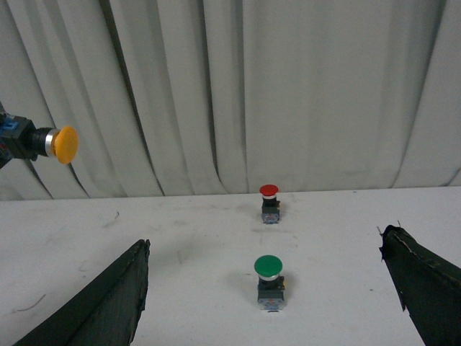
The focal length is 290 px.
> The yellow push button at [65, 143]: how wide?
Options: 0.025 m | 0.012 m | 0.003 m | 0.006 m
0.025 m
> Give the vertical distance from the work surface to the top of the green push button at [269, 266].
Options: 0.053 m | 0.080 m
0.080 m
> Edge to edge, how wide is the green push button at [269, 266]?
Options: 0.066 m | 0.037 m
0.037 m
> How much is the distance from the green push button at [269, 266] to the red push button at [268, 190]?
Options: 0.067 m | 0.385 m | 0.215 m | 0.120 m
0.215 m
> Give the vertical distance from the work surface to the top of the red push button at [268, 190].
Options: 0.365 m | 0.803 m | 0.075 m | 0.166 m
0.075 m
